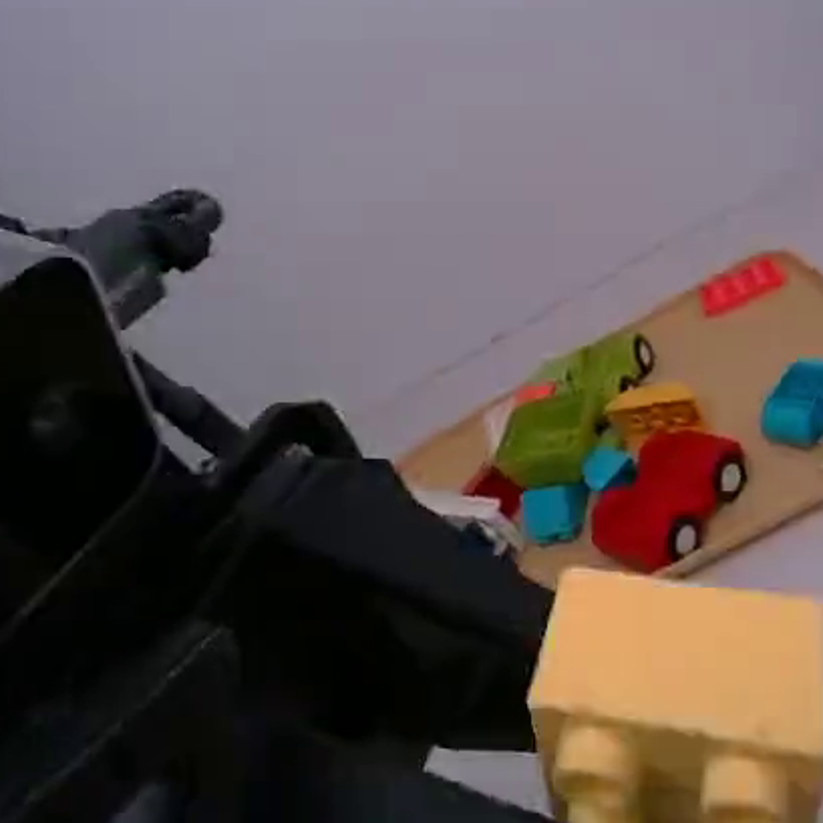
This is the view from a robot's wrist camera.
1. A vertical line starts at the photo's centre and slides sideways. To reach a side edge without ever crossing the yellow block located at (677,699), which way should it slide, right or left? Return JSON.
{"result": "left"}
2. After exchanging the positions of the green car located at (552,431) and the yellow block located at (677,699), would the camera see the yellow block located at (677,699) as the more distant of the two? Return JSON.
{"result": "yes"}
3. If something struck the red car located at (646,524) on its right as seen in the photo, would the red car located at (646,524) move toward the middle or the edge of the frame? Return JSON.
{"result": "the middle"}
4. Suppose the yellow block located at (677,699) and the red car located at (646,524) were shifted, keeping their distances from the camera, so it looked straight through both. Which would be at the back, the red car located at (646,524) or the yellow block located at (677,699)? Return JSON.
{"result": "the red car"}
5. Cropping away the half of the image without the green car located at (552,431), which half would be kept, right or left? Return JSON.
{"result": "right"}
